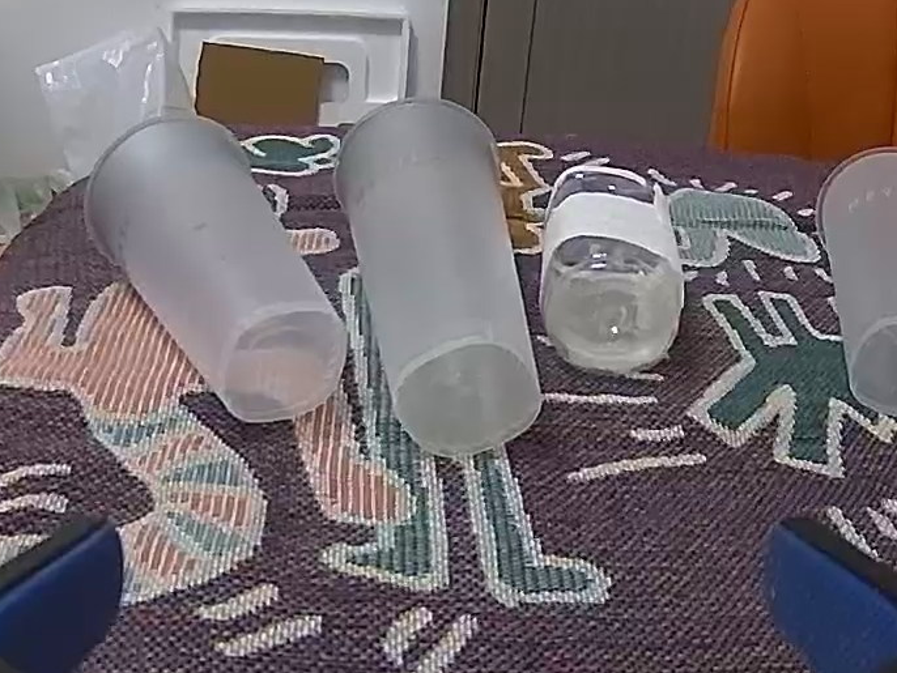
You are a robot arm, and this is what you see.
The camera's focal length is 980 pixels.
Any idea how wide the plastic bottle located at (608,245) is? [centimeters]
Around 6.0 cm.
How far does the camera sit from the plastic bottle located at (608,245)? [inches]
Around 16.2 in.
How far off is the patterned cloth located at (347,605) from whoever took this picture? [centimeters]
Around 29.8 cm.
